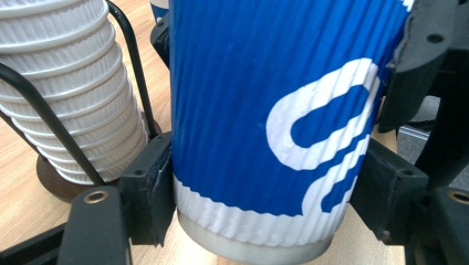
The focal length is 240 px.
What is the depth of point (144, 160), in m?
0.075
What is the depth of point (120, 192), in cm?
6.8
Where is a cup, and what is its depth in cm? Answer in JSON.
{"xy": [280, 73], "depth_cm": 5.0}
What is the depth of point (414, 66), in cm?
6.3
